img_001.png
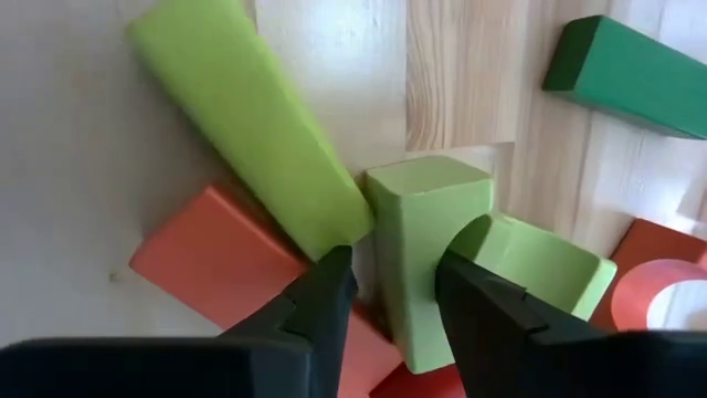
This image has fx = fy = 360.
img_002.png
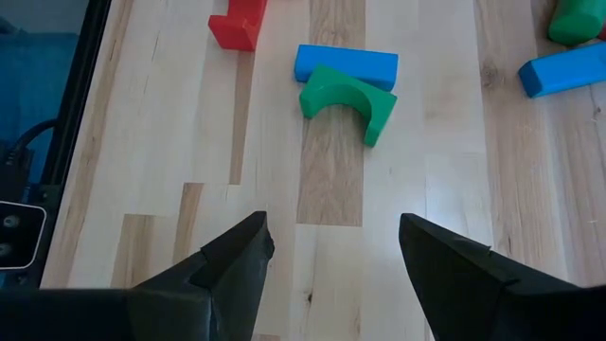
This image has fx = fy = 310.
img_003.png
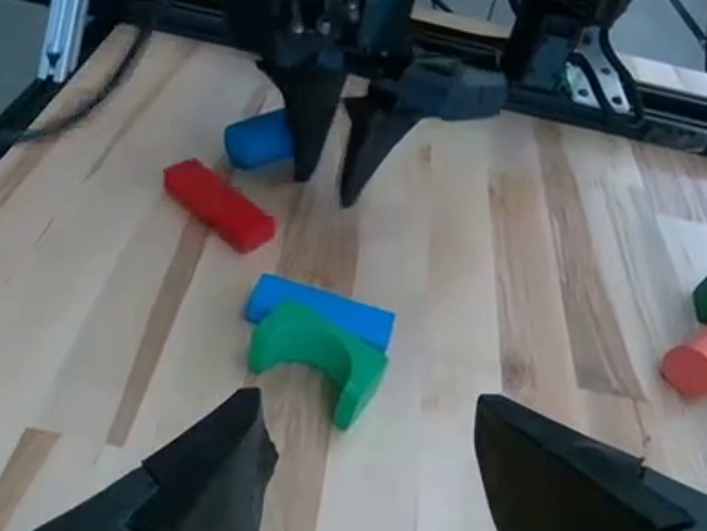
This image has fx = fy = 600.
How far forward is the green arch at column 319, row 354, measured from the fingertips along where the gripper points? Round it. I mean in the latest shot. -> Depth-wise, along the approach, the green arch at column 319, row 354 lies in front of the fingers by 17 centimeters.
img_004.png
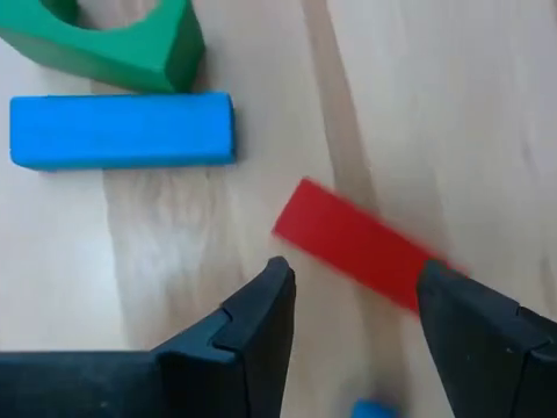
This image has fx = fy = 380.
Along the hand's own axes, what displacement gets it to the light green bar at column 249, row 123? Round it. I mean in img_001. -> The fingertips will meet the light green bar at column 249, row 123 after a gripper-frame move of 4 centimeters left, 4 centimeters up and 1 centimeter back.
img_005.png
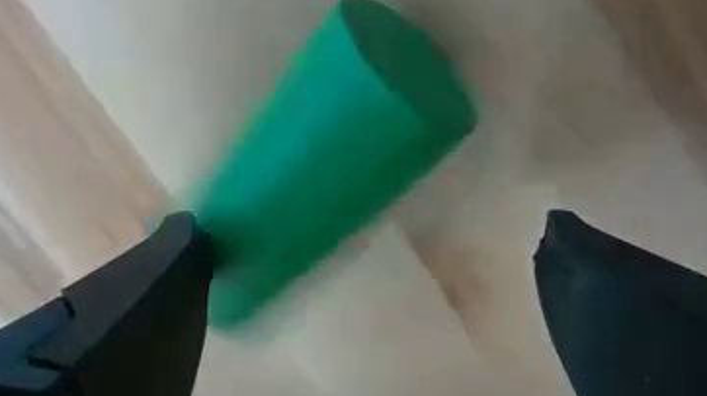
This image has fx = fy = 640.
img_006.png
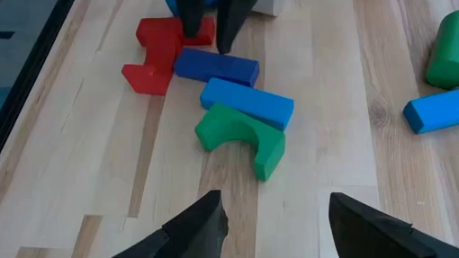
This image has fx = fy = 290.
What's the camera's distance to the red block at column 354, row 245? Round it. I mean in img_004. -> The red block at column 354, row 245 is at a depth of 15 centimeters.
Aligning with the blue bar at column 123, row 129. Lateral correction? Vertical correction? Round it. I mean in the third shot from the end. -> In the wrist camera view, aligning the jaws with the blue bar at column 123, row 129 takes a move of 8 centimeters left and 4 centimeters up.
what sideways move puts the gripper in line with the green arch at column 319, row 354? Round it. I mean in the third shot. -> For the fingers to line up with the green arch at column 319, row 354, the hand should shift 1 centimeter left.
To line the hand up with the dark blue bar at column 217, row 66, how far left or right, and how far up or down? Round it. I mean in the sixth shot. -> To face the dark blue bar at column 217, row 66 head-on, the hand should translate 4 centimeters left and 4 centimeters up.
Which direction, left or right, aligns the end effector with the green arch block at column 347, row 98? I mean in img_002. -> Relative to the end effector, the green arch block at column 347, row 98 falls on the right.
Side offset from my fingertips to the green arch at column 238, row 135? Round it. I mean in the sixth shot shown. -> Lining my fingers up with the green arch at column 238, row 135 takes a sideways move of 2 centimeters left.
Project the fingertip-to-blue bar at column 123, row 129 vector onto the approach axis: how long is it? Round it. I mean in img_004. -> The fingertips would draw even with the blue bar at column 123, row 129 after a forward move of 4 centimeters.
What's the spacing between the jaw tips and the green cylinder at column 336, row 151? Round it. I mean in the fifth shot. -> The gap from the gripper tips to the green cylinder at column 336, row 151 is around 3 centimeters.
